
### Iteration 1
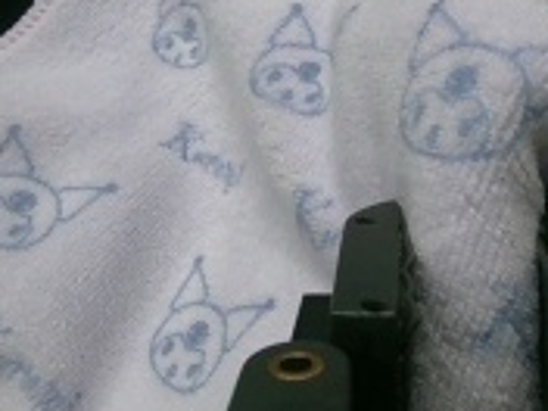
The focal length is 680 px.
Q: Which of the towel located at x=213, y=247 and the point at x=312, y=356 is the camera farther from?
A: the towel located at x=213, y=247
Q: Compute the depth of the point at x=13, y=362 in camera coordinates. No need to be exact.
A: approximately 121mm
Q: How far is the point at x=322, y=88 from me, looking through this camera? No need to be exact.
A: approximately 134mm

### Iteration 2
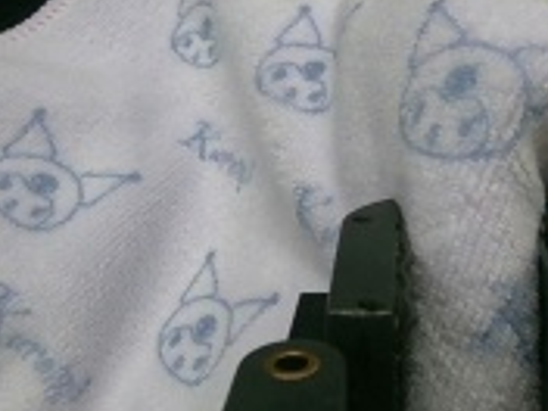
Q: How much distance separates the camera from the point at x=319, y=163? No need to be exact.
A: approximately 132mm
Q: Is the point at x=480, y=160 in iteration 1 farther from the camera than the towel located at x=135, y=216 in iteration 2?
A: nope
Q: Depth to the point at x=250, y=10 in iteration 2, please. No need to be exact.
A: approximately 166mm
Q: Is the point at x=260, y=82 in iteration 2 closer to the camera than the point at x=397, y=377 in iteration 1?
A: nope
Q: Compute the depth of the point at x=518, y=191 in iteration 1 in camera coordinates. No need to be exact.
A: approximately 85mm
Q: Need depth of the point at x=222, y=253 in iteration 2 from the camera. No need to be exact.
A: approximately 135mm
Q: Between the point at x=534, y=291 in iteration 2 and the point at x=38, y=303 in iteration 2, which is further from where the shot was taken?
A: the point at x=38, y=303 in iteration 2
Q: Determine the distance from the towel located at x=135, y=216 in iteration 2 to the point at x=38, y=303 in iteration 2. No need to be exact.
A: approximately 26mm
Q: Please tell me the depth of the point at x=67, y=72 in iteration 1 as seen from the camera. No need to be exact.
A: approximately 174mm
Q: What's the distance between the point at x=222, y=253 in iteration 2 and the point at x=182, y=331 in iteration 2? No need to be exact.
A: approximately 18mm
